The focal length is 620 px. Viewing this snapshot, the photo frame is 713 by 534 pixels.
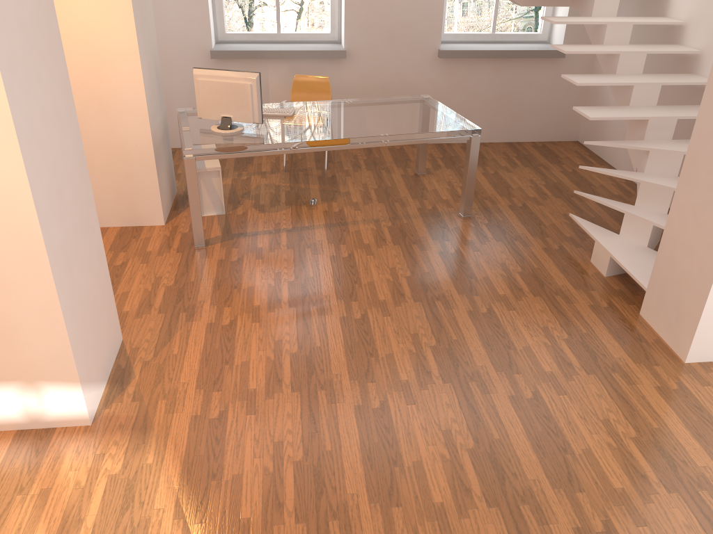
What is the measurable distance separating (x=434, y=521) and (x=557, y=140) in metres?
5.45

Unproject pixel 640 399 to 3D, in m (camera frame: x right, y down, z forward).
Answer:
(1.46, 0.68, 3.19)

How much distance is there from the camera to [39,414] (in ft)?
9.46

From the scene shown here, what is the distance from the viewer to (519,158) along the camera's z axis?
6444 millimetres

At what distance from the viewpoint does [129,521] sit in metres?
2.48

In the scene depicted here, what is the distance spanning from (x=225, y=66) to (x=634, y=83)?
379 cm

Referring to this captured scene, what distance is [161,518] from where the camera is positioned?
250cm

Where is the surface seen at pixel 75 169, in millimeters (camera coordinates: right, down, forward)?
(-1307, -455, 2872)

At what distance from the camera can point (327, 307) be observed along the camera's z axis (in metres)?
3.89

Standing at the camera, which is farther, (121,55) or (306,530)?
(121,55)

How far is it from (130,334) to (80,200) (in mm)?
979

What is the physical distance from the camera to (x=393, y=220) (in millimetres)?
5036

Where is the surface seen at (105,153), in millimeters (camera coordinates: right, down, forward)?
(-1850, -839, 4551)

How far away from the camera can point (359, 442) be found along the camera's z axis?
2.89 m

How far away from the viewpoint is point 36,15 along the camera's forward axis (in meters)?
2.48

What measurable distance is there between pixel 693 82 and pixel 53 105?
4.43 m

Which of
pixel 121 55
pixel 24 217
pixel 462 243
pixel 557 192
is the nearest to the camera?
pixel 24 217

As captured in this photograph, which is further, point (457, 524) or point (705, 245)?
point (705, 245)

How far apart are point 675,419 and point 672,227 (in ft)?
3.64

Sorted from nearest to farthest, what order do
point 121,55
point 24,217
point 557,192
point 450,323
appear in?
point 24,217
point 450,323
point 121,55
point 557,192

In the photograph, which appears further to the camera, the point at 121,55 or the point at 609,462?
the point at 121,55

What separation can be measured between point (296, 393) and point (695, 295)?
2206 mm

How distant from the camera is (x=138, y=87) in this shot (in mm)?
4350
